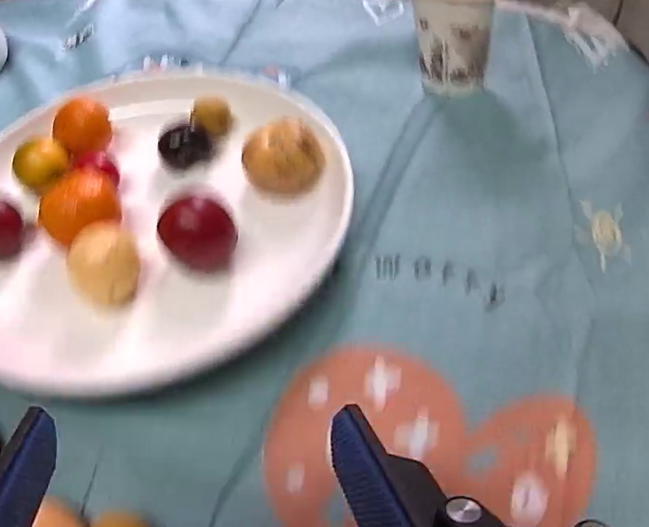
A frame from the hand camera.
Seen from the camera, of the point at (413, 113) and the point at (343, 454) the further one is the point at (413, 113).
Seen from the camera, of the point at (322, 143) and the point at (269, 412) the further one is the point at (322, 143).
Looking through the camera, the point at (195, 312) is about 0.229 m away.
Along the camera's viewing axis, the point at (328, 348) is 0.226 m out.
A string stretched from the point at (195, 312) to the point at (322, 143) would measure 0.123 m.
